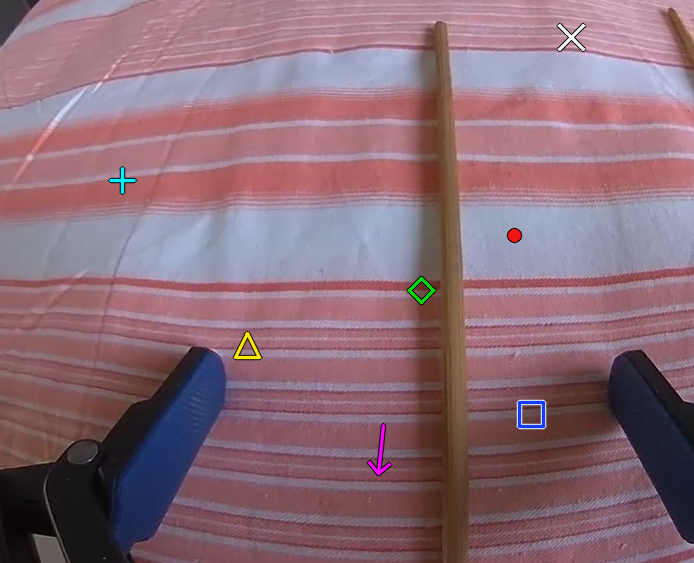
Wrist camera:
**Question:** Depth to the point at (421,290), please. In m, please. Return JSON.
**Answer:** {"answer_m": 0.122}

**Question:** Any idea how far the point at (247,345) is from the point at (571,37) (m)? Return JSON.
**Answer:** {"answer_m": 0.183}

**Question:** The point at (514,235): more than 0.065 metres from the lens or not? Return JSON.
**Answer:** {"answer": true}

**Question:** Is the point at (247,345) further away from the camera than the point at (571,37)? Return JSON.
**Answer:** {"answer": false}

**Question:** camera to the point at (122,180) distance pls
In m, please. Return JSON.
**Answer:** {"answer_m": 0.157}

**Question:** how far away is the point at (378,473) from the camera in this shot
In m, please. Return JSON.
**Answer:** {"answer_m": 0.101}

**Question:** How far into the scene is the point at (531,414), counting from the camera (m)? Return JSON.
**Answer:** {"answer_m": 0.102}

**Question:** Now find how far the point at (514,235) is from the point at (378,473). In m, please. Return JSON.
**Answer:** {"answer_m": 0.076}

